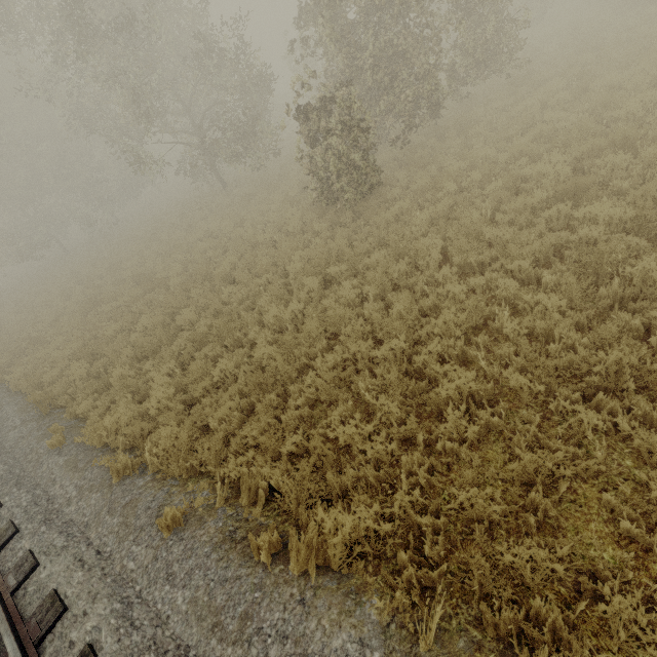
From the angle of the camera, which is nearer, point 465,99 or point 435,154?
point 435,154

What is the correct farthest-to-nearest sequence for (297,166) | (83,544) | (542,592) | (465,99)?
(297,166), (465,99), (83,544), (542,592)

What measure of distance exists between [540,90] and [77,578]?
17564 mm

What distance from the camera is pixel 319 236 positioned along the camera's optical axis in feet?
35.2

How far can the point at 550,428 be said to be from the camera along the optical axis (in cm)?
410

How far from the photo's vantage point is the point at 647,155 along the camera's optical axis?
6699 millimetres

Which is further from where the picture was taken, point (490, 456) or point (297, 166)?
point (297, 166)

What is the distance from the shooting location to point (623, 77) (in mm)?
9828

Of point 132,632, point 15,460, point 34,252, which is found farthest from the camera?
point 34,252

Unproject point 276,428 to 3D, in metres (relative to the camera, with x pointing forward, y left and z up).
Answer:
(5.82, 0.92, -1.77)

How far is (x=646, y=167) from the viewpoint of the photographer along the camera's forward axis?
671 centimetres

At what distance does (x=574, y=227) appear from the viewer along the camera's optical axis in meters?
6.43

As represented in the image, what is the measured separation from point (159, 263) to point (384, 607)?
1733cm

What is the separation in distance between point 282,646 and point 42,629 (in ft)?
10.8

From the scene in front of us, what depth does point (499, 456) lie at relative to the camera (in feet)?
13.4

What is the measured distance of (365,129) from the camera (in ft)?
30.4

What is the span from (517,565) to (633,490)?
5.12ft

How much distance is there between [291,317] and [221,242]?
8.01m

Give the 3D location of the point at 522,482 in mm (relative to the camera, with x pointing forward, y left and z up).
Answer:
(3799, -2238, -1787)

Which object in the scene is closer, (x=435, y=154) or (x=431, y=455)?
(x=431, y=455)

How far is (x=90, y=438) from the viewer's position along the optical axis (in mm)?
7164

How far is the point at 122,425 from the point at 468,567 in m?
6.76
